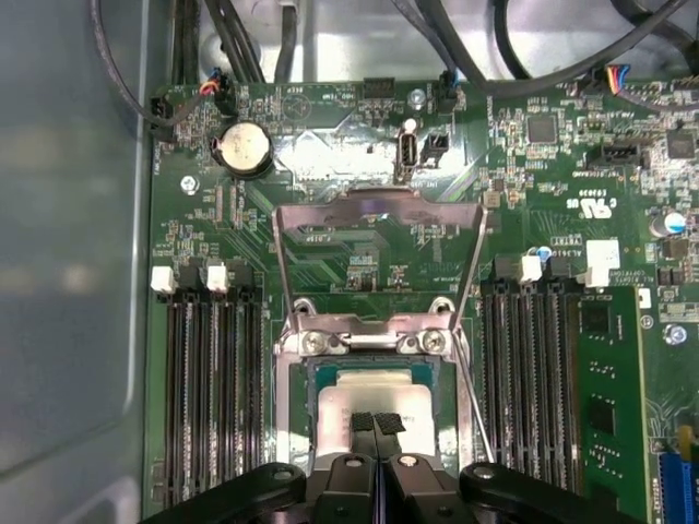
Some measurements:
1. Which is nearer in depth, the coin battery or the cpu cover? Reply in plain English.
The cpu cover.
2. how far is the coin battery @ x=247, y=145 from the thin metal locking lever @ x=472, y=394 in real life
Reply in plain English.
approx 13.3 cm
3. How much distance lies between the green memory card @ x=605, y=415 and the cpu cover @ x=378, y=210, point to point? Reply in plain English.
~11.0 cm
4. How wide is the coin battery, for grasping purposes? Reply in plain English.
Around 2.2 cm, I'd say.
